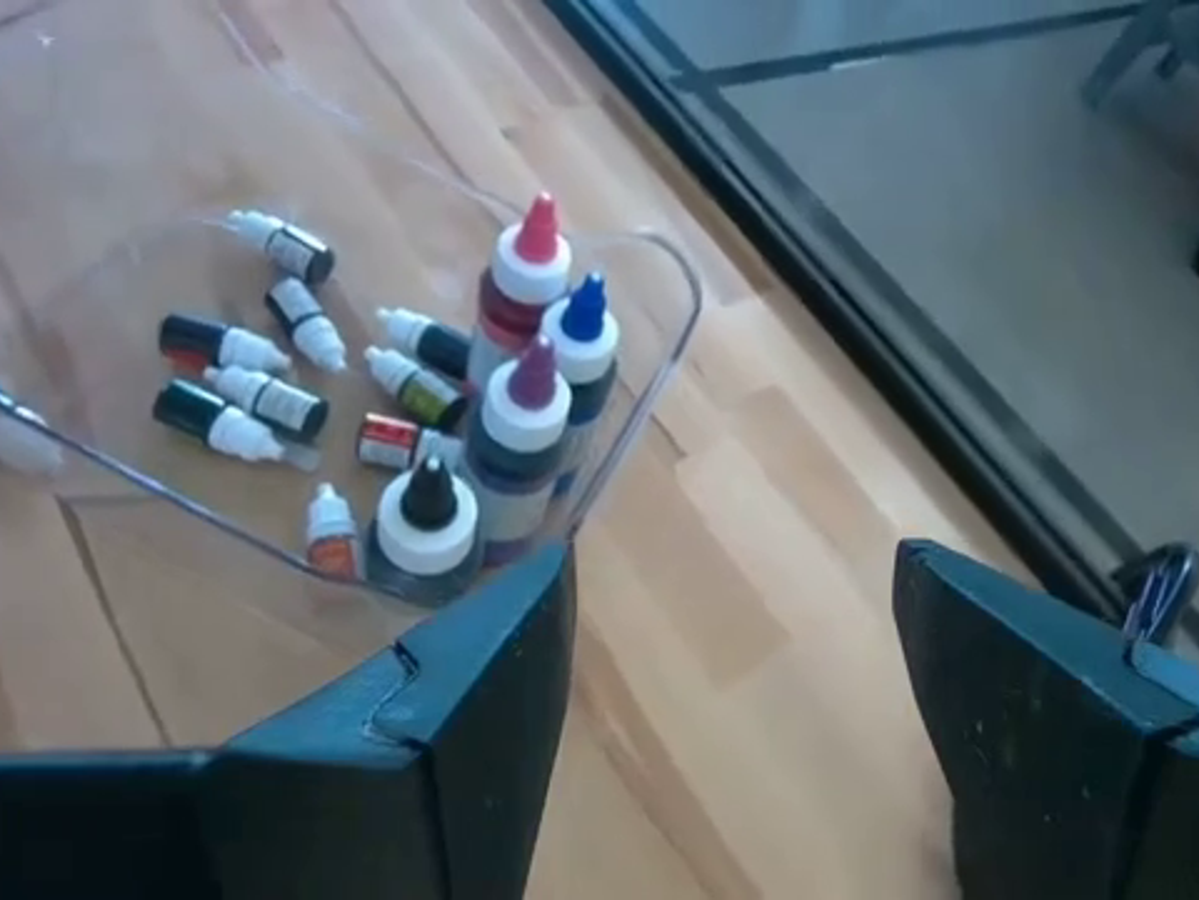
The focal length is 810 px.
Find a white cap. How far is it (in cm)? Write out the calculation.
Pixel: (318, 341)
Edge pixels: (301, 323), (345, 367)
Size in the image = √((345 - 301)² + (367 - 323)²) = 62 px
Real size ≈ 2.5 cm
Distance = focal length · real size / size in the image = 810 · 2.5 / 62 = 32.7 cm
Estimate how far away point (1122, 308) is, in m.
2.171
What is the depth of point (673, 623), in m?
0.341
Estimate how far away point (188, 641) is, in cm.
28.1
